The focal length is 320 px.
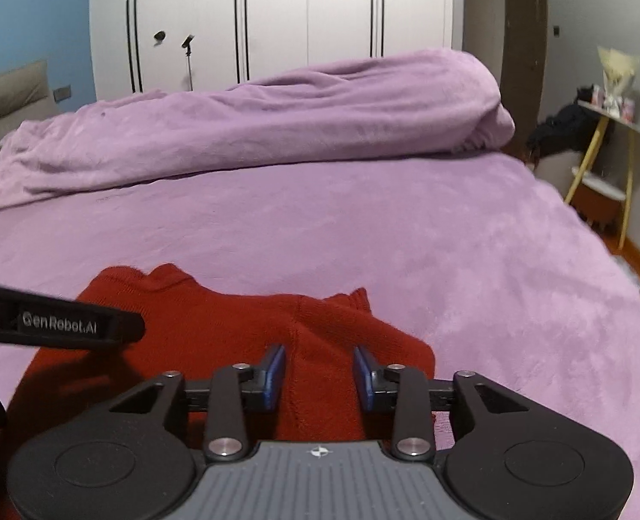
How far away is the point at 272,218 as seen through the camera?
0.362 meters

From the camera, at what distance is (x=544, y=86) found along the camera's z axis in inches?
76.88

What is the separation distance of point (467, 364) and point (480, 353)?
0.56 inches

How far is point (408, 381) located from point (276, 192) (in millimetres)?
368

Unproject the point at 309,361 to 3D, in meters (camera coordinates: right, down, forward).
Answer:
(-0.005, 0.048, 0.148)

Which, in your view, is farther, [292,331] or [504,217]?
[504,217]

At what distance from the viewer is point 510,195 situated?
39.6 centimetres

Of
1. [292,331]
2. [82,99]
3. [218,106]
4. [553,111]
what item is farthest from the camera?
[553,111]

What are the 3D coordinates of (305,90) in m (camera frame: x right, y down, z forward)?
(-0.032, -0.375, 0.637)

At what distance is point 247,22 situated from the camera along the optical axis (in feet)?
4.875

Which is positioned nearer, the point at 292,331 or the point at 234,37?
the point at 292,331

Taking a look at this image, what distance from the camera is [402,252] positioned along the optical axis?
11.43 inches

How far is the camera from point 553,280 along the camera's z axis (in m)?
0.245

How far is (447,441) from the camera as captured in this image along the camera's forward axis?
0.126 meters

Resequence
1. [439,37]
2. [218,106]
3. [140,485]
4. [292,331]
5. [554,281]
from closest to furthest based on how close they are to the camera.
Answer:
1. [140,485]
2. [292,331]
3. [554,281]
4. [218,106]
5. [439,37]

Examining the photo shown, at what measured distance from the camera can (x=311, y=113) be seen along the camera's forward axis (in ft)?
1.690

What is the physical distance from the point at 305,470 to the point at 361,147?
51.1cm

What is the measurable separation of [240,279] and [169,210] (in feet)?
0.672

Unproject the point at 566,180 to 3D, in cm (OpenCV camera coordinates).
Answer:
(146.9, -50.2, 144.6)

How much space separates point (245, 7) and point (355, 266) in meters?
1.964

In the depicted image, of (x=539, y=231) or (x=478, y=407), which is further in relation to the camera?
(x=539, y=231)

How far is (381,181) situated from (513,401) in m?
0.401

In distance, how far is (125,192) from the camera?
483 millimetres
